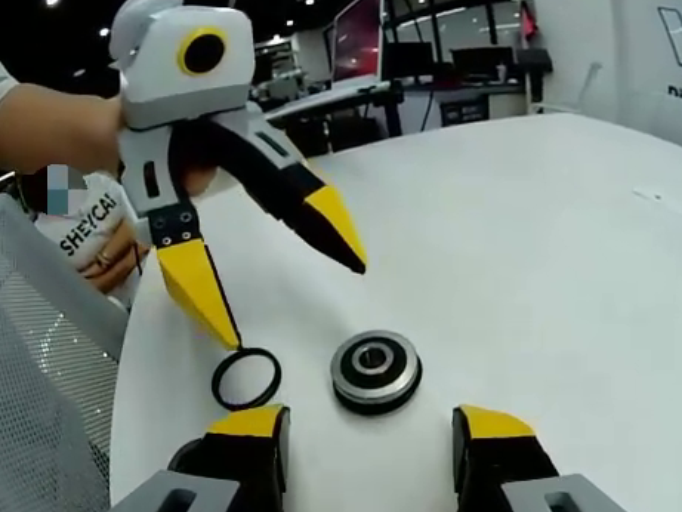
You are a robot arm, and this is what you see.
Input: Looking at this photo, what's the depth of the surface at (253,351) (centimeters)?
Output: 18.4
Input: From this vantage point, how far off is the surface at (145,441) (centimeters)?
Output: 13.3
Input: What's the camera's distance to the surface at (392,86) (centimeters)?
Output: 57.4
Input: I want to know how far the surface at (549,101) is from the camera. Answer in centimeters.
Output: 170.5
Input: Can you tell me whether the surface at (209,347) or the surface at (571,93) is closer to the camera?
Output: surface at (209,347)
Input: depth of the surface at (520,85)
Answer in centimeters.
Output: 172.7
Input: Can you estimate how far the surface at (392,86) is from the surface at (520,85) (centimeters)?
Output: 185.3
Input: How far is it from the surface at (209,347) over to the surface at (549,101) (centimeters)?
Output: 249.8
